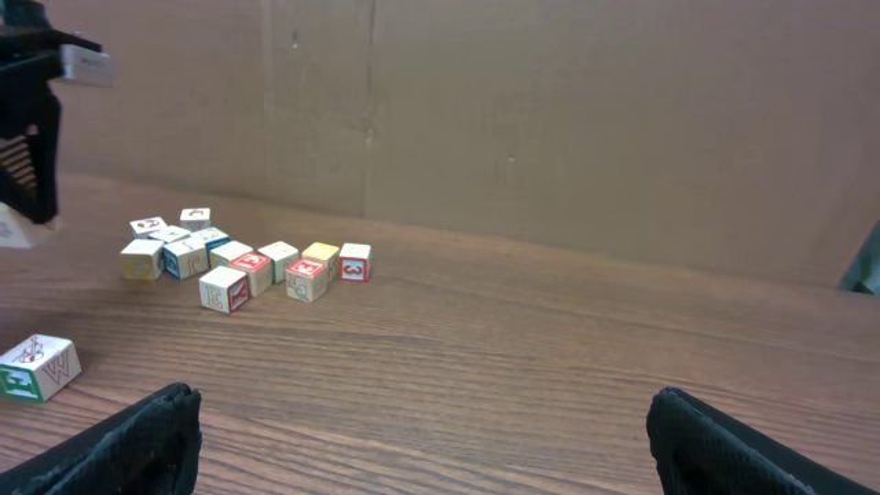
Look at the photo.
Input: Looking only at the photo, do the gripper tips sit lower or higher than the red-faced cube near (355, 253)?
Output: In the photo, the gripper tips appear lower than the red-faced cube near (355, 253).
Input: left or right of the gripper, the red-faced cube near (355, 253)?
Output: That's left.
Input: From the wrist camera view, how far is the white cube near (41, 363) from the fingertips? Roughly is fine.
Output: About 13 inches straight-line.
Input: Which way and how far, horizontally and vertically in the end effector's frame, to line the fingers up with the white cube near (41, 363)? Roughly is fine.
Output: Aligning the claw with the white cube near (41, 363) in the end effector's frame takes 10 inches left and 5 inches down.
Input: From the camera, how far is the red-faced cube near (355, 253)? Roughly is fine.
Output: 19 inches, roughly.
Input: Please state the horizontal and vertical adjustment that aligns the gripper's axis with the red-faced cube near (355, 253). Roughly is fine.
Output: It's 3 inches left and 5 inches down in the gripper's frame.
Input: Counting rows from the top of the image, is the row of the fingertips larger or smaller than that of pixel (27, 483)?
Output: The row number is smaller for the fingertips.
